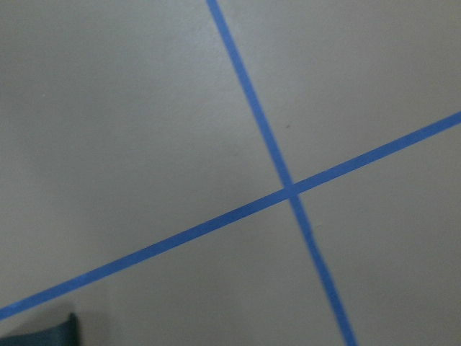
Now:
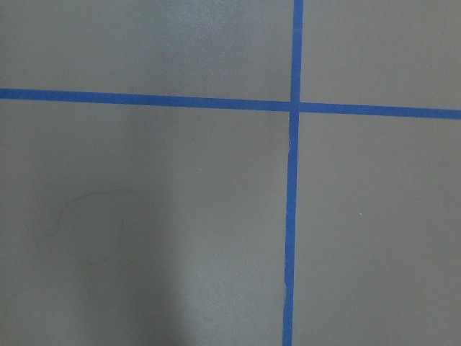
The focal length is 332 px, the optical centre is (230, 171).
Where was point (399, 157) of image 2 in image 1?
out of view
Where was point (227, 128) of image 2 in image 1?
out of view
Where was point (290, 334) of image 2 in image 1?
out of view
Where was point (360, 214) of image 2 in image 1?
out of view
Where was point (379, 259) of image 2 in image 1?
out of view
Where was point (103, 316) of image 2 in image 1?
out of view
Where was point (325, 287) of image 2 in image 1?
out of view
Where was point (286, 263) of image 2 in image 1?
out of view
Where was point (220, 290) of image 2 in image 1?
out of view
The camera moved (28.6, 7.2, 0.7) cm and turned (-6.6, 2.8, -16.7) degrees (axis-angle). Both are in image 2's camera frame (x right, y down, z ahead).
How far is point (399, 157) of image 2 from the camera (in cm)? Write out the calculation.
Same point in image 1: out of view, so can't triangulate
Depth by eye ≈ 35.3 cm
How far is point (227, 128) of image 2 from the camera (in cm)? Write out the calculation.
Same point in image 1: out of view, so can't triangulate
Depth by eye ≈ 33.5 cm
